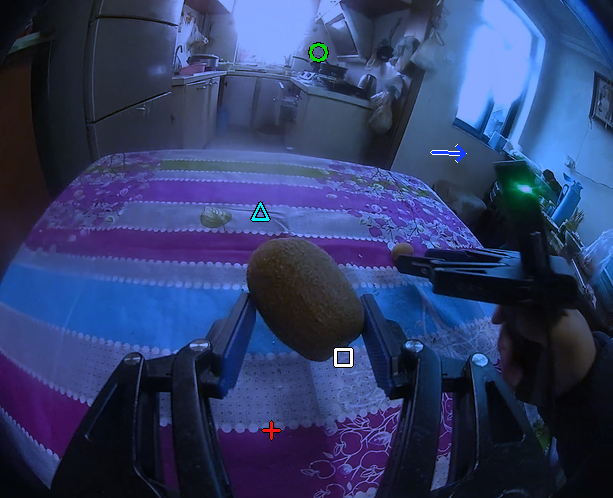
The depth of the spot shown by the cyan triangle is 10.3 inches.
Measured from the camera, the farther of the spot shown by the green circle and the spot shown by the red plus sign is the spot shown by the green circle.
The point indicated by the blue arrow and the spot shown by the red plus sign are 73.7 inches apart.
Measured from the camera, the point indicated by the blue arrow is 51.7 inches away.
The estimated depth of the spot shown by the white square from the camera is 6.0 inches.
